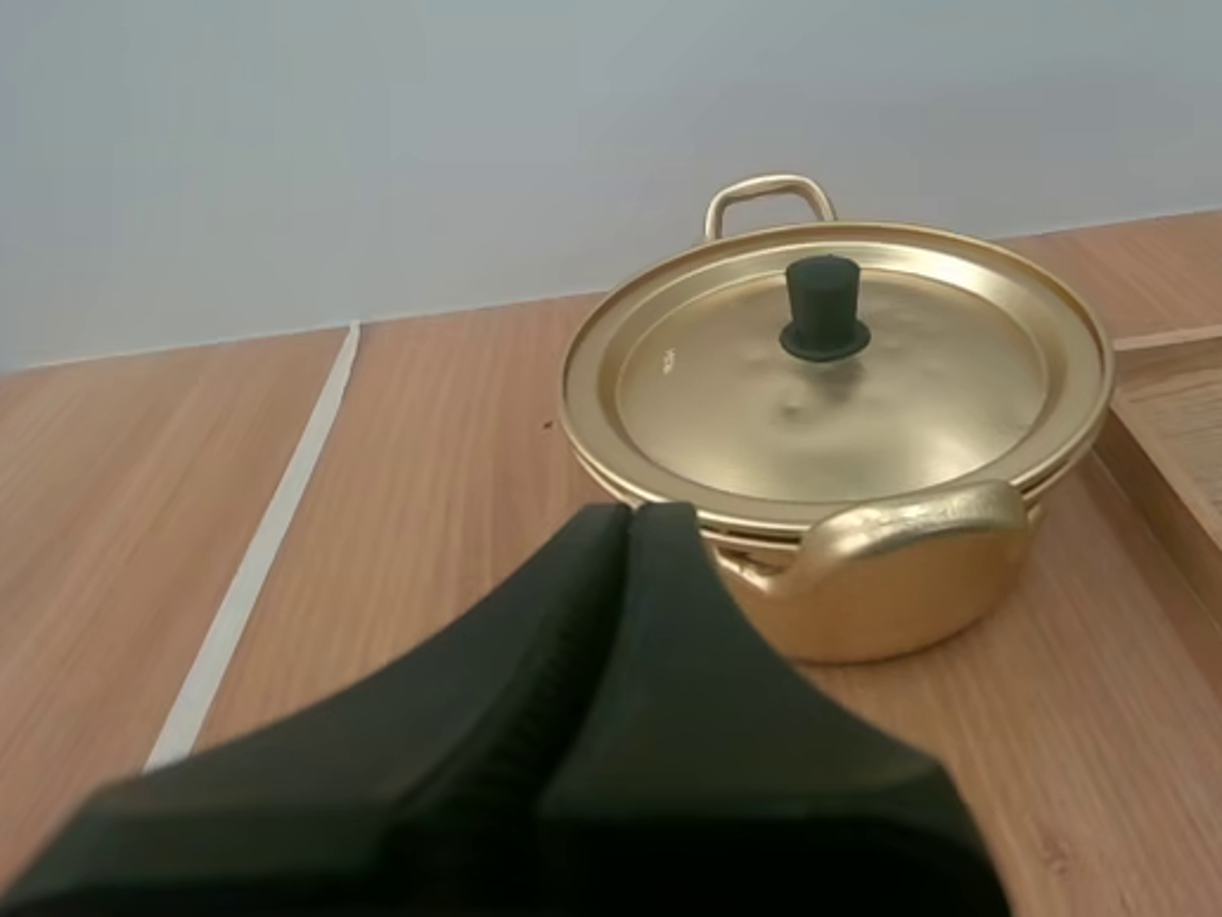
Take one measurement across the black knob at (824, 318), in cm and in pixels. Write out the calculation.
True size ≈ 3.2 cm
Endpoints: (824, 254), (824, 361)
Apparent size = 361 - 254 = 107 px
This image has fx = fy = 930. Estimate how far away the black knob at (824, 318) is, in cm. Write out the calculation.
Depth = focal length * true size / apparent size = 930 * 3.2 / 107 = 27.8 cm
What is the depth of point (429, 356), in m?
0.461
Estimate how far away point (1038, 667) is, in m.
0.271
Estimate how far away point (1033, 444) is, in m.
0.243
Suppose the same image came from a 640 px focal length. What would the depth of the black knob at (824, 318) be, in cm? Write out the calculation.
Depth = focal length * true size / apparent size = 640 * 3.2 / 107 = 19.1 cm
